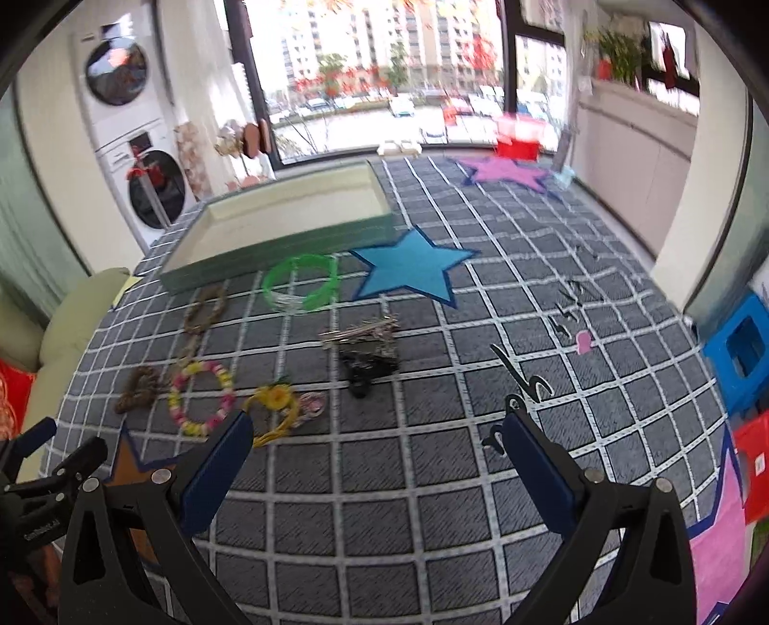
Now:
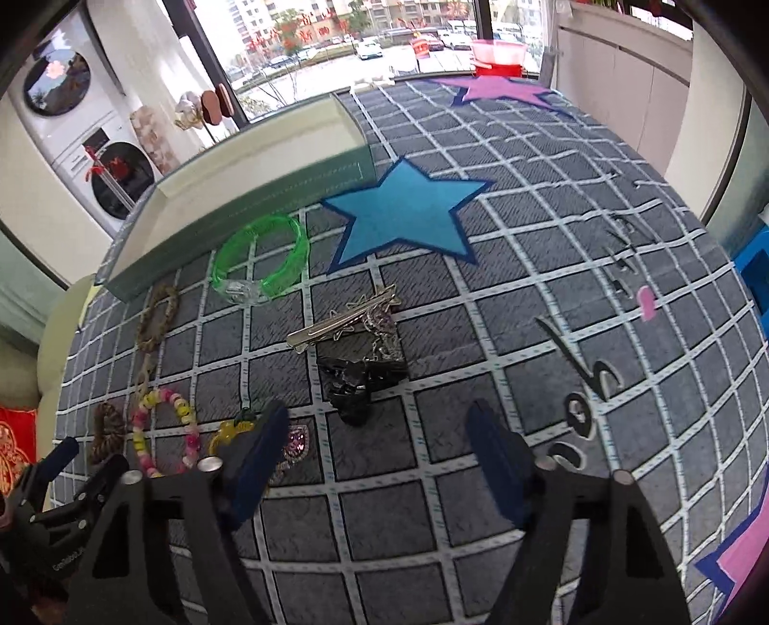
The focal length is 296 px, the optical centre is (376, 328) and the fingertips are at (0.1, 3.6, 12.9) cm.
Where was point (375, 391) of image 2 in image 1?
[374, 378]
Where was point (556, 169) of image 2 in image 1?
[531, 245]
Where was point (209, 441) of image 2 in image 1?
[243, 401]
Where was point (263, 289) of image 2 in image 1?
[302, 305]
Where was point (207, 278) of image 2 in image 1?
[254, 290]
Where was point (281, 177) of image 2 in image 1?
[322, 227]
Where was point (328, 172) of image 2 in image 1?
[358, 229]
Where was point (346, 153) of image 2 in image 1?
[374, 217]
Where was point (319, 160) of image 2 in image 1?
[352, 220]
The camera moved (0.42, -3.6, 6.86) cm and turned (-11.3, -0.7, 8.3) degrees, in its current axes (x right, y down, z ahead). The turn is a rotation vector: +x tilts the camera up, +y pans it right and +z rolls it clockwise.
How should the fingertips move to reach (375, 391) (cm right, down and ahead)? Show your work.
Same point in image 1: (374, 378)
Lens distortion: small
With the camera's turn undone = (374, 378) rotated by (11.3, 0.7, -8.3) degrees = (381, 319)
Parallax in y = 319 − 391 = -72 px
Pixels from centre = 319 − 328 = -9 px
Depth = (focal length × move down − pixels from centre × move ahead) ÷ parallax = (296 × (-3.6) − (-9) × 6.86) ÷ (-72) = (-1065.6 − (-61.74)) ÷ (-72) = -1003.86 ÷ (-72) = 13.9 cm
Right of the camera = (x − centre x) × depth ÷ focal length = (375 − 376) × 13.9 ÷ 296 = 0.0 cm
Down from the camera = (y − centre y) × depth ÷ focal length = (391 − 328) × 13.9 ÷ 296 = 3.0 cm
From the fingertips = (right, down, depth) − fingertips = (0.0, 3.0, 13.9) − (0.1, 3.6, 12.9) = (-0.1, -0.6, 1.0) cm
Is that point where the fingertips would close? maybe
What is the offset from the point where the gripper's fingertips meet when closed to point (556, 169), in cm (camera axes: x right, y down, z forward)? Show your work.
Same point in image 1: (531, 245)
Lens distortion: too large to triangulate
Estimated depth ≈ 18.6 cm
Right of the camera ≈ 15.0 cm
Down from the camera ≈ -13.2 cm
From the fingertips = (right, down, depth) − fingertips = (15.0, -13.2, 18.6) − (0.1, 3.6, 12.9) = (14.9, -16.8, 5.7) cm
Is that point where the fingertips would close? no
